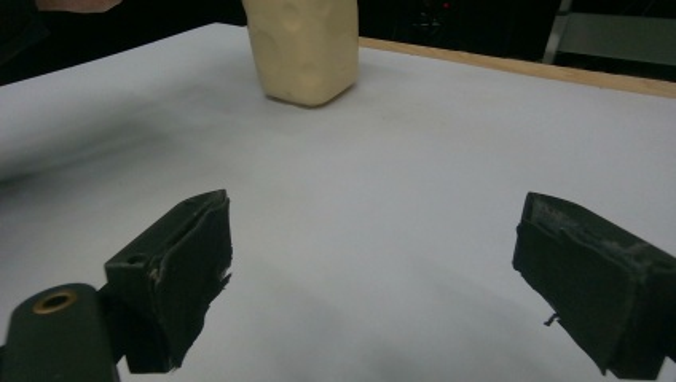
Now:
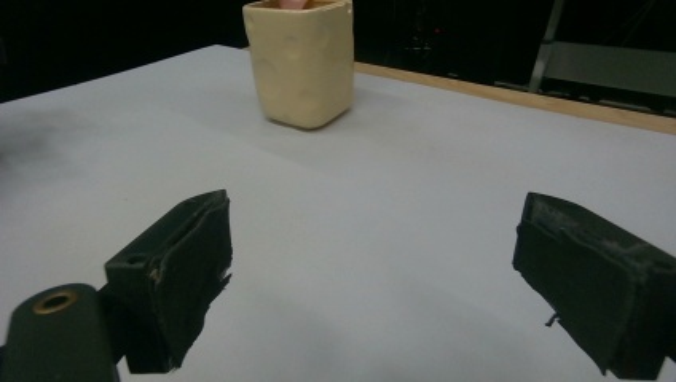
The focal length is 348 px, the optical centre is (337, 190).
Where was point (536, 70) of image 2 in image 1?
[550, 43]
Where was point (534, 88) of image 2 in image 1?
[549, 61]
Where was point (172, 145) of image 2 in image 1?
[170, 126]
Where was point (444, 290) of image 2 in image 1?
[456, 274]
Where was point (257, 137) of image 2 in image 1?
[258, 116]
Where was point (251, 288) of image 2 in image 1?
[250, 275]
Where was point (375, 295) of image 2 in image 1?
[382, 280]
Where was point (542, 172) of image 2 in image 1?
[562, 147]
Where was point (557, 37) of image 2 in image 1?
[573, 8]
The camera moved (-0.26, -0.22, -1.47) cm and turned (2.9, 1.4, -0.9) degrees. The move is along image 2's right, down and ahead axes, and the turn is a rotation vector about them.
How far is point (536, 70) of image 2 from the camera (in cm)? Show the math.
Same point in image 1: (550, 43)
Lens distortion: small
Without the rotation = (550, 43) rotated by (-2.9, -1.4, 0.9) degrees = (537, 68)
Disparity in y = 68 − 70 = -2 px, too small to triangulate
Estimated depth ≈ 146.0 cm
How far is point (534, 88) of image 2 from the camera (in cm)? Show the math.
Same point in image 1: (549, 61)
Lens distortion: small
Without the rotation = (549, 61) rotated by (-2.9, -1.4, 0.9) degrees = (536, 86)
Disparity in x = 536 − 534 = 2 px, too small to triangulate
Estimated depth ≈ 149.8 cm
